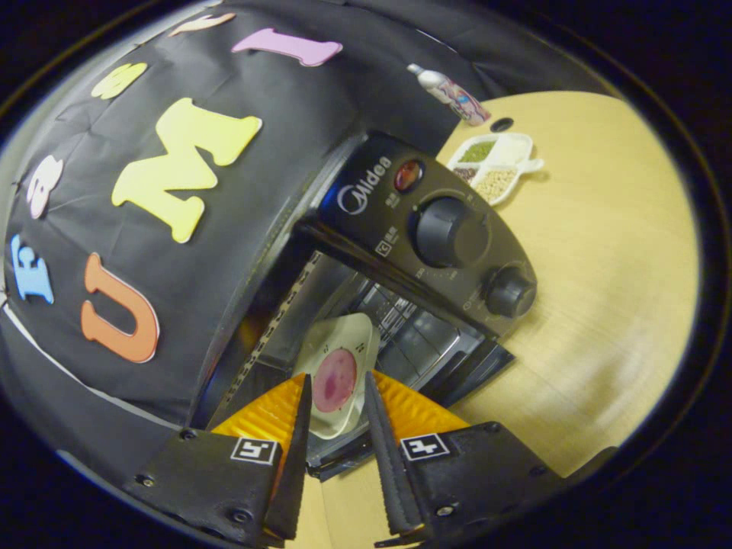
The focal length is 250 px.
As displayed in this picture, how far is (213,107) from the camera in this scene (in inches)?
12.68

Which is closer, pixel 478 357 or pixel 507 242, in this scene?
pixel 507 242

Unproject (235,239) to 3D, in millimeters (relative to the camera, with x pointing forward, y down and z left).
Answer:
(437, -84, 261)

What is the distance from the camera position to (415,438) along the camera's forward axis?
6.7cm

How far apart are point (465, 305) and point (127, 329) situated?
2.309 feet

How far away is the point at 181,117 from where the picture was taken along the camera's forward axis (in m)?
0.302

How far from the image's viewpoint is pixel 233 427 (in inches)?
2.65

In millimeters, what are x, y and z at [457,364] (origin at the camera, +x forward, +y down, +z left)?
(169, 77, -73)

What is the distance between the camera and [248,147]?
0.394 meters

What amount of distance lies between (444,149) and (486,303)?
0.474m

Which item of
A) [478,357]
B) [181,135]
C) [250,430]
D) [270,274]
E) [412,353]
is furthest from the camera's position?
[181,135]

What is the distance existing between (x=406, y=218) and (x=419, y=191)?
1.5 cm

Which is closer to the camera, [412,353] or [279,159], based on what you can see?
[412,353]

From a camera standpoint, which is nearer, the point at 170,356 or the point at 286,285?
the point at 286,285

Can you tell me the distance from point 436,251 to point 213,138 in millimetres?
518

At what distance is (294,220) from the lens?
9.2 cm

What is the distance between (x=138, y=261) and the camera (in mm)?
364

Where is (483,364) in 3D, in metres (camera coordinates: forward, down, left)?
(0.161, 0.077, -0.093)

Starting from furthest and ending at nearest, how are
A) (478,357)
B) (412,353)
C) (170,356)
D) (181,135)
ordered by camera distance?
(170,356)
(181,135)
(412,353)
(478,357)

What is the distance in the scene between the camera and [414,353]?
20.2cm

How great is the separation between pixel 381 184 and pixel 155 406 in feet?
2.799

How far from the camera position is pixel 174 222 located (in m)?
0.380

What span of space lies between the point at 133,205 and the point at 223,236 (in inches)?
10.15
